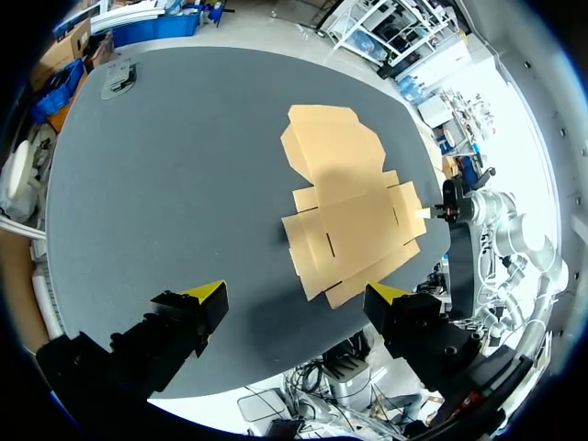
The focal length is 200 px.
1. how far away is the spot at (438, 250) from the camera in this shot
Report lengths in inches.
Depth: 21.6 in.
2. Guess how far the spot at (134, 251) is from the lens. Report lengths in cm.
The spot at (134, 251) sits about 19.1 cm away.
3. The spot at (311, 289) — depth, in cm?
29.8 cm.
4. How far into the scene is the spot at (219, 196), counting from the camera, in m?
About 0.263 m from the camera.
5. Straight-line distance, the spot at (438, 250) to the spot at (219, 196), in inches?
It comes to 27.5 in.
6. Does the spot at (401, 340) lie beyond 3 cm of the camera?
Yes
